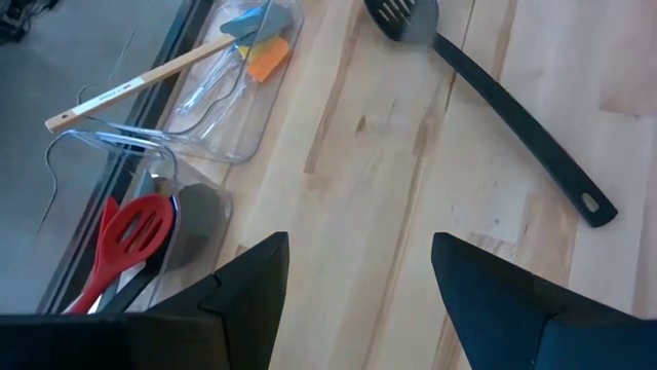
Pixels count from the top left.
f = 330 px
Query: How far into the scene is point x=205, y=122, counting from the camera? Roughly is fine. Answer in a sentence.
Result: The depth at point x=205, y=122 is 17 inches.
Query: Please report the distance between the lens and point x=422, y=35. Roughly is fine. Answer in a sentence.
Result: Looking through the camera, point x=422, y=35 is about 14 inches away.
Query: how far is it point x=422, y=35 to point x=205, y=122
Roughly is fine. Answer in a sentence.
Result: As the crow flies, point x=422, y=35 to point x=205, y=122 is 11 inches.
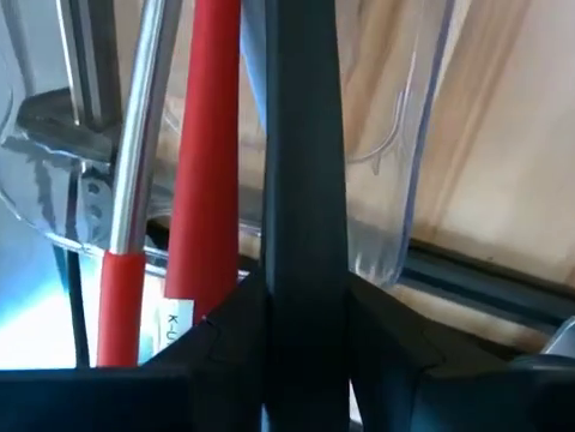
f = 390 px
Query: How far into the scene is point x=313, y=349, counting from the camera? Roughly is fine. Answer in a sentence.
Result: The depth at point x=313, y=349 is 3 inches.
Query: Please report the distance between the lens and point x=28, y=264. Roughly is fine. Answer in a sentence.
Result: Looking through the camera, point x=28, y=264 is about 75 inches away.
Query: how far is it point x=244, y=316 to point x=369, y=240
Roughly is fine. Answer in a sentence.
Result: As the crow flies, point x=244, y=316 to point x=369, y=240 is 6 inches.
